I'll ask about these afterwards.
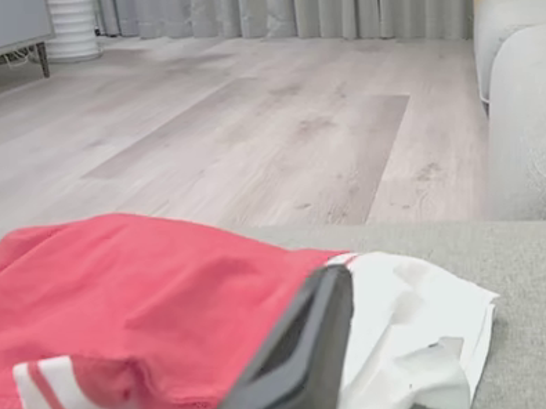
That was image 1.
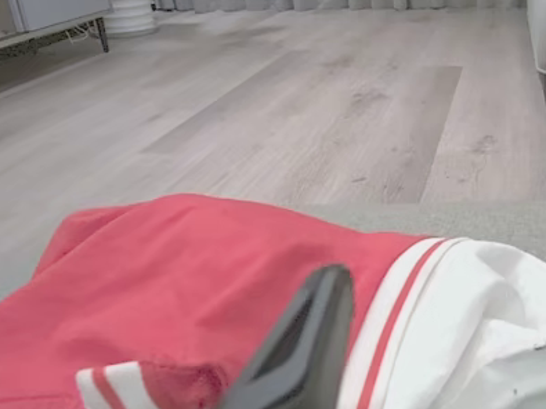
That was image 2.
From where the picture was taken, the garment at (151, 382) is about 20 centimetres away.
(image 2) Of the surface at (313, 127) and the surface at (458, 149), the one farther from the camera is the surface at (313, 127).
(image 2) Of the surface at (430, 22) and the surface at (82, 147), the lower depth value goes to the surface at (82, 147).
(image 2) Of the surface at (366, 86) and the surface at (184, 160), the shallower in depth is the surface at (184, 160).
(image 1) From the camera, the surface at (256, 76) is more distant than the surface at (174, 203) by 124 centimetres.
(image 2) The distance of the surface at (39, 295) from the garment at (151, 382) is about 13 centimetres.
